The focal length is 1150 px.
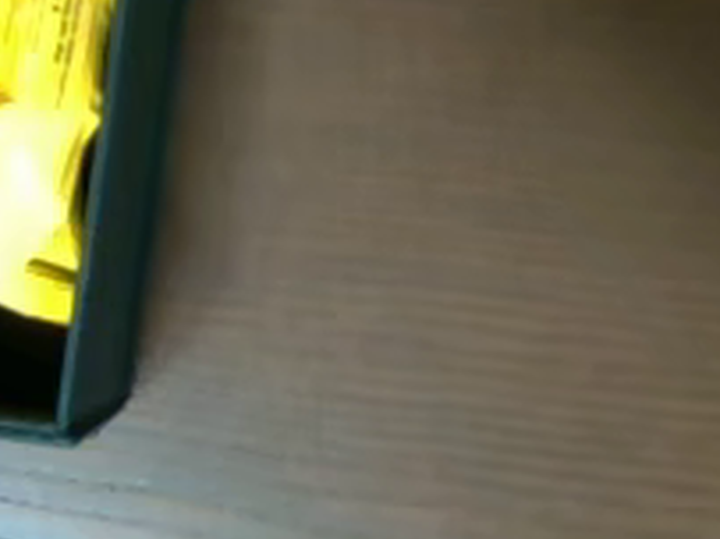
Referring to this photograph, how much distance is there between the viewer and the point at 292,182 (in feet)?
1.034

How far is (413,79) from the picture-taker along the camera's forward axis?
1.041ft

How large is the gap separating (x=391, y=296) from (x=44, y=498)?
10.9cm

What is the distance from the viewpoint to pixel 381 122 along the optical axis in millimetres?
317

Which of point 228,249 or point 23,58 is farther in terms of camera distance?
point 228,249

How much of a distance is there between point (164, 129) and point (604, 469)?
0.151m

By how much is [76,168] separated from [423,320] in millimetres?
119

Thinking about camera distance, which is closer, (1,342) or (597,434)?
(1,342)

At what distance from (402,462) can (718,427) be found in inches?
3.46

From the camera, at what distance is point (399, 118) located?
317 mm

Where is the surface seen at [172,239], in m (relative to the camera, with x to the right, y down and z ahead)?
(-0.051, -0.008, 0.313)

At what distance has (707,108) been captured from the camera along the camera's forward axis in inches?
12.70

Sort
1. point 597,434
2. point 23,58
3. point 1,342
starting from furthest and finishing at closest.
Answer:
point 597,434 > point 1,342 > point 23,58

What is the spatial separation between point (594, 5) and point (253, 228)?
0.372ft

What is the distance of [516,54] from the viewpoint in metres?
0.319

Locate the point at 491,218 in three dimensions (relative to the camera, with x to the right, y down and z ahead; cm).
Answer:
(3.6, -1.4, 31.8)

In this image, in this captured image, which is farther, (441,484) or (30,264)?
(441,484)

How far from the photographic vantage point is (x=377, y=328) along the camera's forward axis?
0.316 meters

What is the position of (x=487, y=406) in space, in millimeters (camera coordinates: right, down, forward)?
(35, 37, 318)

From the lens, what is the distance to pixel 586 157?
32.0 centimetres

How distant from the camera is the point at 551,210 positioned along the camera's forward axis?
319 mm

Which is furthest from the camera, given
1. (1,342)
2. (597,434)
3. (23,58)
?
(597,434)
